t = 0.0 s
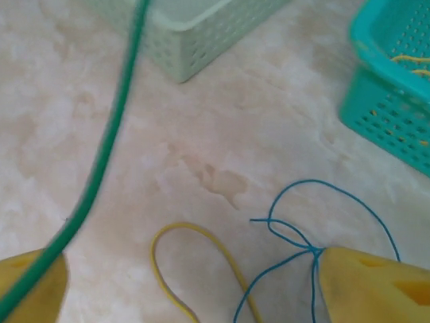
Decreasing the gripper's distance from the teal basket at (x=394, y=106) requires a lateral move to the right.
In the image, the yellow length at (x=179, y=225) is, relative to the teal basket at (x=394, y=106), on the left.
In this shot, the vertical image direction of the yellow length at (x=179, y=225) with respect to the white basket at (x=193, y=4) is down.
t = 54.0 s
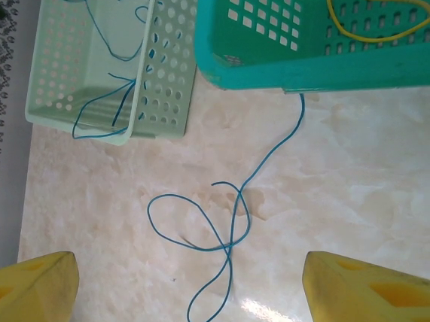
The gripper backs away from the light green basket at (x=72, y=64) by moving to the right.
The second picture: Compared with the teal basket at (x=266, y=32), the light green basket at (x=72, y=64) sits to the left in the photo.
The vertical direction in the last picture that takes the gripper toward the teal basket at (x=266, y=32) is up.
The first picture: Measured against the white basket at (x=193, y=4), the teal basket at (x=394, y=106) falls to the right in the image.
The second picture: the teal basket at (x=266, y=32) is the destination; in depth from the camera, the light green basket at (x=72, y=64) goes closer
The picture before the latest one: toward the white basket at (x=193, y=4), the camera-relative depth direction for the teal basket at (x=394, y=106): farther
